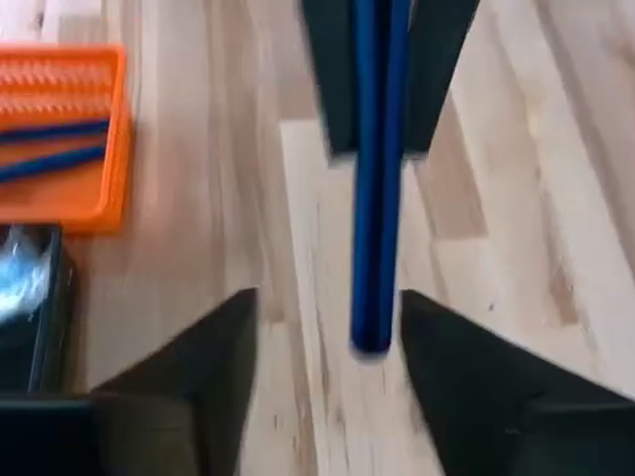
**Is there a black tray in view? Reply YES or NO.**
YES

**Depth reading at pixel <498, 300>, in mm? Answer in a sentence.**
Along the camera's viewing axis, pixel <498, 300> is 282 millimetres out.

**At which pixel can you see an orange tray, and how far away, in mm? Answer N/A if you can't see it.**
<113, 132>, 240 millimetres

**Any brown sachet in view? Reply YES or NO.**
NO

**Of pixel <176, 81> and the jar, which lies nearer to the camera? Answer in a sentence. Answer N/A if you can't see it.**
N/A

